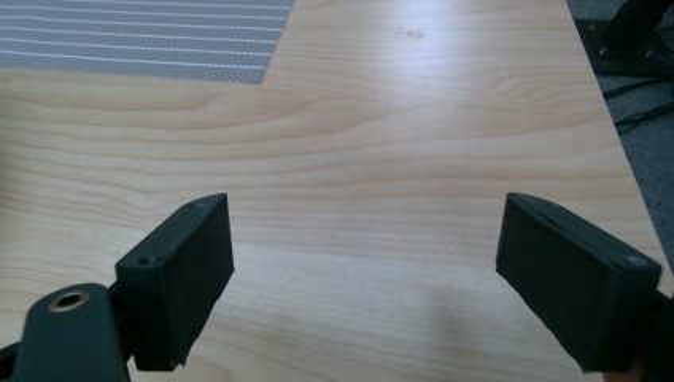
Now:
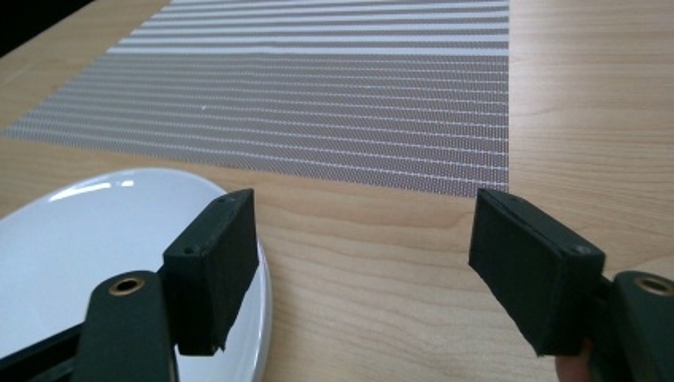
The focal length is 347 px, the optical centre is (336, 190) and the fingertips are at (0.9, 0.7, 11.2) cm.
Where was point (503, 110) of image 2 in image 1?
[287, 4]
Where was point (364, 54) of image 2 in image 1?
out of view
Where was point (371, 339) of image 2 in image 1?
[85, 211]
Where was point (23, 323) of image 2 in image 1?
out of view
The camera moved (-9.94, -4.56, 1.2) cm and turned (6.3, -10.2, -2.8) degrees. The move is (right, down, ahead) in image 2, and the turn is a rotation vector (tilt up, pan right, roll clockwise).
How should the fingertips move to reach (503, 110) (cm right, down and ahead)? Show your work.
Same point in image 1: (287, 4)
Lens distortion: small
Corrected for the turn = (287, 4) rotated by (-6.3, 10.2, 2.8) degrees = (358, 51)
Parallax in x = 358 - 503 = -145 px
Pixels from centre = 358 - 336 = 22 px
Depth = (focal length * move right - pixels from centre * move ahead) / parallax = (347 * (-9.94) - 22 * 1.2) / (-145) = (-3449.18 - 26.4) / (-145) = -3475.58 / (-145) = 24.0 cm
Right of the camera = (x - centre x) * depth / focal length = (503 - 336) * 24.0 / 347 = 11.6 cm
Down from the camera = (y - centre y) * depth / focal length = (110 - 190) * 24.0 / 347 = -5.5 cm
Offset = (right, down, depth) - fingertips = (11.6, -5.5, 24.0) - (0.9, 0.7, 11.2) = (10.7, -6.2, 12.8) cm
Between the fingers? no
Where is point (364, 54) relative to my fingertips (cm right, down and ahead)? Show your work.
Same point in image 1: out of view, so can't triangulate
Depth ~ 31.5 cm
Right of the camera = (x - centre x) * depth / focal length = (364 - 336) * 31.5 / 347 = 2.5 cm
Down from the camera = (y - centre y) * depth / focal length = (54 - 190) * 31.5 / 347 = -12.3 cm
Offset = (right, down, depth) - fingertips = (2.5, -12.3, 31.5) - (0.9, 0.7, 11.2) = (1.6, -13.0, 20.3) cm
Between the fingers? no
